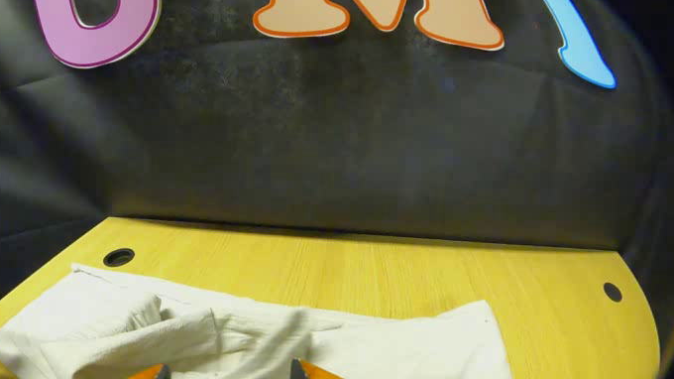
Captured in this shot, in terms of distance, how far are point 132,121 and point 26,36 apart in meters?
0.273

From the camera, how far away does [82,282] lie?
0.307 meters

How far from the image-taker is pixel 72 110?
0.347 meters

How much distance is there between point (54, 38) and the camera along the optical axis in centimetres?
27.8

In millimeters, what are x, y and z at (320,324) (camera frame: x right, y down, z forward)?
(-9, 153, 298)

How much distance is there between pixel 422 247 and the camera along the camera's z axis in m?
0.489

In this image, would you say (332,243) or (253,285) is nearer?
(253,285)

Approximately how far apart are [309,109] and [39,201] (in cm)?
50.1

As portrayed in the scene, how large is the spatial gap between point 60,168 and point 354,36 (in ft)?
1.693

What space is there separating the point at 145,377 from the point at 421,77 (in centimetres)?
43.0

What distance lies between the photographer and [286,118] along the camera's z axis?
39.8 centimetres

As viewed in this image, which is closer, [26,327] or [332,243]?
[26,327]

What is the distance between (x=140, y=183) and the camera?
430 millimetres

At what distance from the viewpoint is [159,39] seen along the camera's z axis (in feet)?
1.067

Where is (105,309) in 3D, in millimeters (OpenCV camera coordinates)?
(-258, 154, 268)

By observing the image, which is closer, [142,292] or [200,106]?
[142,292]

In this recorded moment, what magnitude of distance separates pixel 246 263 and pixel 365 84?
311 millimetres

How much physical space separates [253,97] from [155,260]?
292 mm

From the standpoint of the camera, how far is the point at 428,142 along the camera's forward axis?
41.8cm

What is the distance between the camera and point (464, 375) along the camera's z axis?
0.226 metres

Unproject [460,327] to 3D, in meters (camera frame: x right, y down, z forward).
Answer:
(0.133, 0.140, 0.271)
